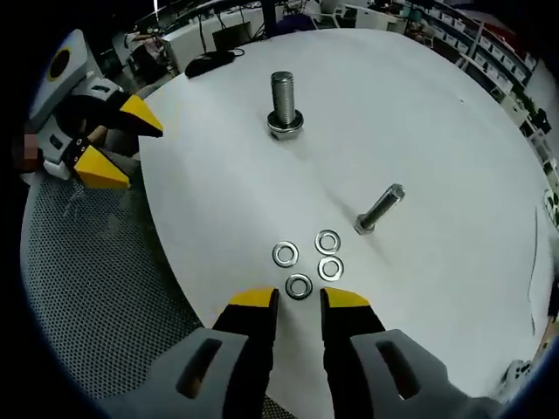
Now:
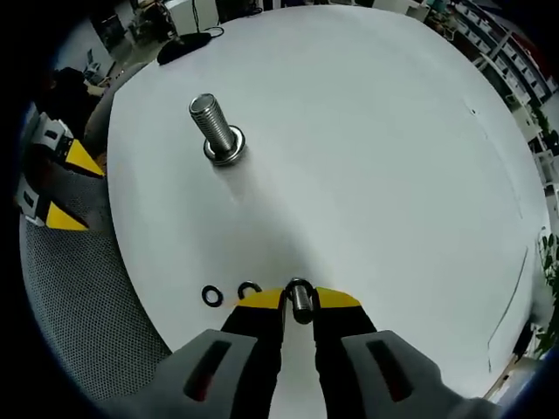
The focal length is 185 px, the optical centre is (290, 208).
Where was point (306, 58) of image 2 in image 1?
[324, 70]
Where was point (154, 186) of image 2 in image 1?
[206, 164]
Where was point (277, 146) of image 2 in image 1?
[324, 126]
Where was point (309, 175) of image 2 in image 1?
[356, 144]
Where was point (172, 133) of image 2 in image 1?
[220, 123]
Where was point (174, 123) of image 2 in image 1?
[220, 116]
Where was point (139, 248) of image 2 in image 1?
[186, 225]
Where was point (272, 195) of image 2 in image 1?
[331, 159]
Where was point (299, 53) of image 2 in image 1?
[317, 67]
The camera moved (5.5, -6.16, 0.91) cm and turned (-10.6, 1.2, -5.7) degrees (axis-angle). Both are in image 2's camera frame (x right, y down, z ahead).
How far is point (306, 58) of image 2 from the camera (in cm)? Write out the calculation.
Same point in image 1: (324, 70)
Lens distortion: too large to triangulate
Estimated depth ≈ 18.6 cm
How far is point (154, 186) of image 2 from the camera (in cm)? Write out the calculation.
Same point in image 1: (206, 164)
Lens distortion: too large to triangulate
Estimated depth ≈ 14.9 cm
